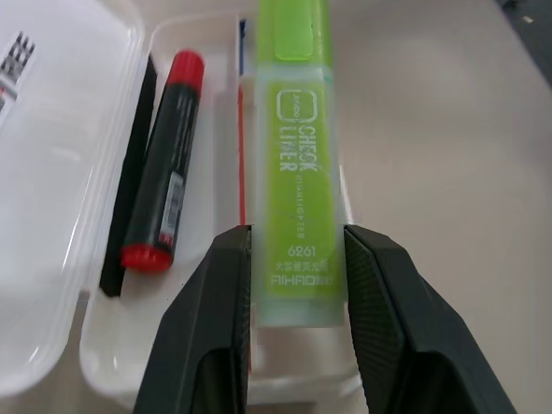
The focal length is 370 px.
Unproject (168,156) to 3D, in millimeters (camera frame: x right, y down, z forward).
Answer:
(-42, -20, 144)

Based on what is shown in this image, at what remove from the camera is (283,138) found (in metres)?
0.100

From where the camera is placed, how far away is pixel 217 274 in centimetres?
7.2

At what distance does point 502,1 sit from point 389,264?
21.8 centimetres

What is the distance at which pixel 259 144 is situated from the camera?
10.0 centimetres

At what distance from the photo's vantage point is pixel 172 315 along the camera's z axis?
6.4 centimetres

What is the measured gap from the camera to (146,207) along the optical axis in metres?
0.129

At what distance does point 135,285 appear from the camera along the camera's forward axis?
0.131m

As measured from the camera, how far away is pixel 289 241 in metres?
0.093

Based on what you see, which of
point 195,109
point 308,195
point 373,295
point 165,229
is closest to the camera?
point 373,295

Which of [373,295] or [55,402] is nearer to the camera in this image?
[373,295]

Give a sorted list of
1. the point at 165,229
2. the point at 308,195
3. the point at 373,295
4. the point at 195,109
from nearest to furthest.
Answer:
the point at 373,295, the point at 308,195, the point at 165,229, the point at 195,109

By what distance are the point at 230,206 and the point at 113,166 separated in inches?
1.93

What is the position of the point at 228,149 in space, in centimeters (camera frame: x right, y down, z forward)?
(-2.1, -2.5, 16.4)

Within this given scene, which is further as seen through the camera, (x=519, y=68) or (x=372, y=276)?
(x=519, y=68)

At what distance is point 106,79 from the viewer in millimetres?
166

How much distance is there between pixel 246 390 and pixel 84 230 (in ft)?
0.294

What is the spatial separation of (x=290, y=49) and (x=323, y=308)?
2.95 inches

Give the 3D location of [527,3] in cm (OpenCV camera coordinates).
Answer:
(14.2, -11.5, 20.8)

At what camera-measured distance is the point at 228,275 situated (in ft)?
0.235

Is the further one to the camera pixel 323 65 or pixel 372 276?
pixel 323 65

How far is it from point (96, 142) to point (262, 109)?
0.267 feet
